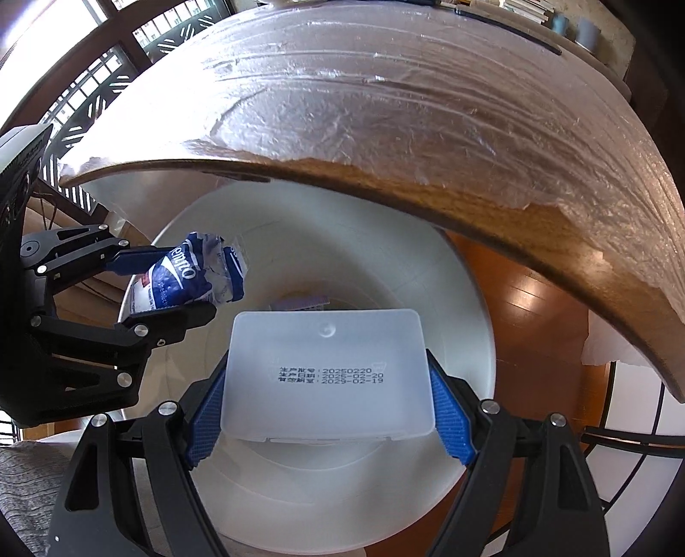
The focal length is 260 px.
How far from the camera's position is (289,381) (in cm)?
9.0

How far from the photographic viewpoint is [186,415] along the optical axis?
6.7cm

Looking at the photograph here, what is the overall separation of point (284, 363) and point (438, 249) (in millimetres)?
102

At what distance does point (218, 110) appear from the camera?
113mm

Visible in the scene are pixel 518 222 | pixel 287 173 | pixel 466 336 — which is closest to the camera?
pixel 518 222

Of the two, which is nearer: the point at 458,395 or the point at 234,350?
the point at 458,395

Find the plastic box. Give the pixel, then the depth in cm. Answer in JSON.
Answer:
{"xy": [328, 373], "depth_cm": 9.1}

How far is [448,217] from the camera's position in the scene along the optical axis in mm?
76

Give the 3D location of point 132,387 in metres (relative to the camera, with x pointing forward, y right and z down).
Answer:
(0.078, -0.080, 0.039)

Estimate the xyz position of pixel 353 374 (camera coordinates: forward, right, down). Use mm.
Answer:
(91, 8, 30)

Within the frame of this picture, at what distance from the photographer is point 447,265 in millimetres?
136

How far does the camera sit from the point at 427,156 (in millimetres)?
82

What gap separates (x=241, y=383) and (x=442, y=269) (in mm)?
118

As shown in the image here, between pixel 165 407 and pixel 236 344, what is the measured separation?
3.9cm

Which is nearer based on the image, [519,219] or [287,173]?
[519,219]

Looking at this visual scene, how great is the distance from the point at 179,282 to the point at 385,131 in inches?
4.39

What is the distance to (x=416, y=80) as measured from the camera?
0.320 ft

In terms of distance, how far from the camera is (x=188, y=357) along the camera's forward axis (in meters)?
0.190
